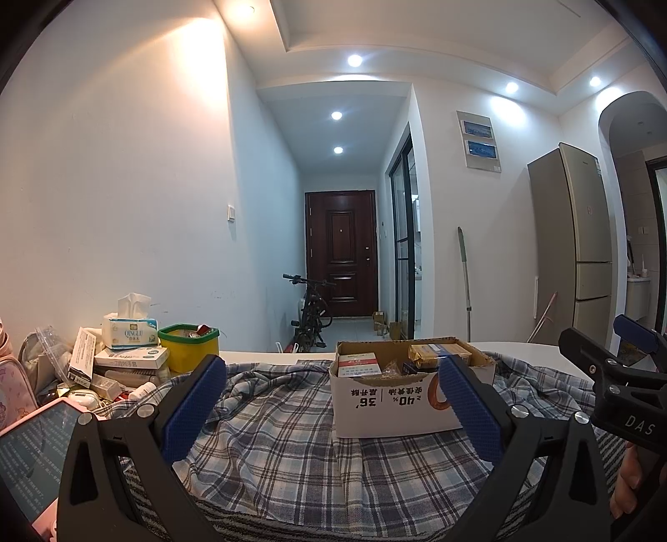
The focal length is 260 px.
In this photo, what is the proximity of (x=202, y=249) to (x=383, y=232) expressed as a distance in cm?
309.4

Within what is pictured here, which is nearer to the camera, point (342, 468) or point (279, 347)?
point (342, 468)

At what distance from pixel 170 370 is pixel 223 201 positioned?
108.1cm

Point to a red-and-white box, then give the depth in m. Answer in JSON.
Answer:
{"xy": [357, 364], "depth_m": 0.338}

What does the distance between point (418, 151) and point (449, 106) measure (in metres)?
0.50

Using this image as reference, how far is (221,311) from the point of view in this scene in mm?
1265

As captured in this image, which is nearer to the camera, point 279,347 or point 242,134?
point 242,134

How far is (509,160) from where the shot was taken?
58.86 inches

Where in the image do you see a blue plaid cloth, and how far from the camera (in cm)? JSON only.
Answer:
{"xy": [267, 450], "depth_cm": 25.4}

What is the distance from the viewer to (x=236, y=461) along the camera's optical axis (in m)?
0.21

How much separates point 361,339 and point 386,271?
1.14 meters

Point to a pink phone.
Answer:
[31, 450]

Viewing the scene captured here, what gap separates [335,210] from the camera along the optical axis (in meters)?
4.22

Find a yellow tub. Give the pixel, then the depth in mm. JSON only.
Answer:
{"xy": [190, 348], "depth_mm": 445}

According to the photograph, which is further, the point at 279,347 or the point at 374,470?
the point at 279,347

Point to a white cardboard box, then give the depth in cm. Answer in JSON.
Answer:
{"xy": [400, 407], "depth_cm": 27.4}

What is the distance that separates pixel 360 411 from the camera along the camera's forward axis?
0.910 feet

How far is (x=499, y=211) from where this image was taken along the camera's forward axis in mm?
1536

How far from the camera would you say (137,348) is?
421 millimetres

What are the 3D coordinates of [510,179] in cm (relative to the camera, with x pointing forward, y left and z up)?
(150.9, -135.5, 78.0)

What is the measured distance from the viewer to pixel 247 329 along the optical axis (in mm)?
1630

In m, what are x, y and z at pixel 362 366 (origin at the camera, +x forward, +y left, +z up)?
(0.330, -0.039, -0.114)

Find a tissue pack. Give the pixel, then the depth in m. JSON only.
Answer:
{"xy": [130, 332], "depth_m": 0.412}
